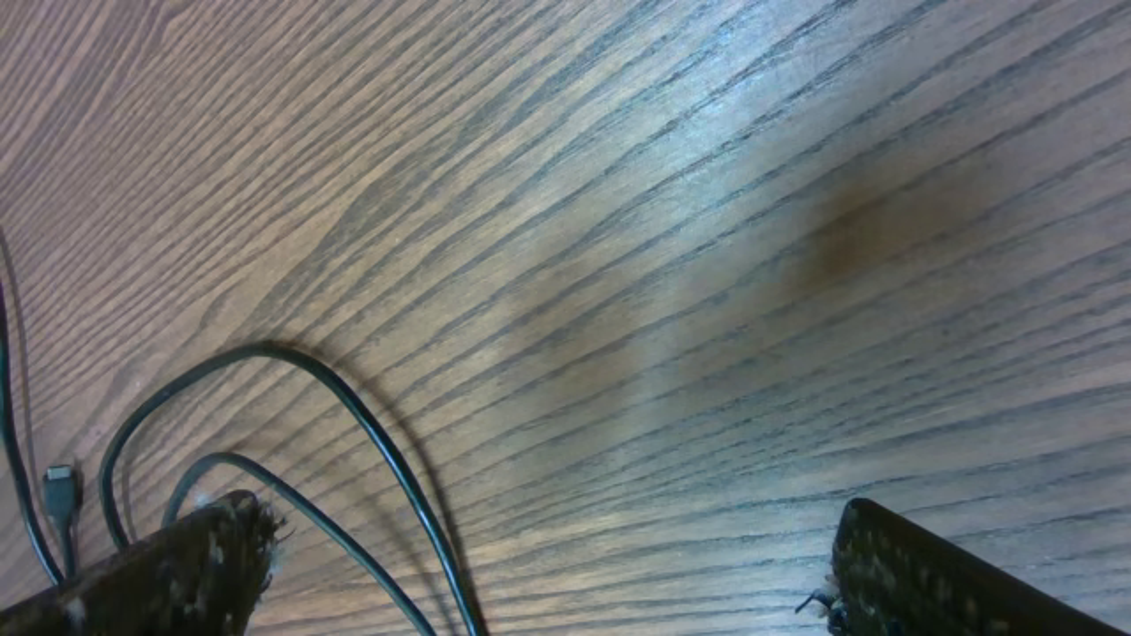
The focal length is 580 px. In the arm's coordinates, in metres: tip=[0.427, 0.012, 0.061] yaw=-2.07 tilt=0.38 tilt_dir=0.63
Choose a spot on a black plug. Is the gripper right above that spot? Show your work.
Black plug: pixel (60, 479)
Going straight down, the gripper lands at: (646, 382)
Error right in the picture ≈ -0.284 m
Error up in the picture ≈ -0.092 m
Picture right, in the arm's axes = (cos(yaw), sin(yaw)) = (cos(-2.07), sin(-2.07)) = (-0.479, -0.878)
Picture up, in the arm's axes = (-sin(yaw), cos(yaw)) = (0.878, -0.479)
Move = error right × picture right + error up × picture up = -0.284 × (-0.479, -0.878) + (-0.092) × (0.878, -0.479) = (0.055, 0.293) m
New position = tip + move = (0.427, 0.012) + (0.055, 0.293) = (0.482, 0.305) m
Distance to move = √(0.055² + 0.293²) = 0.298 m
Lined up (within 0.02 m)? 0.298 ≥ 0.02, so no
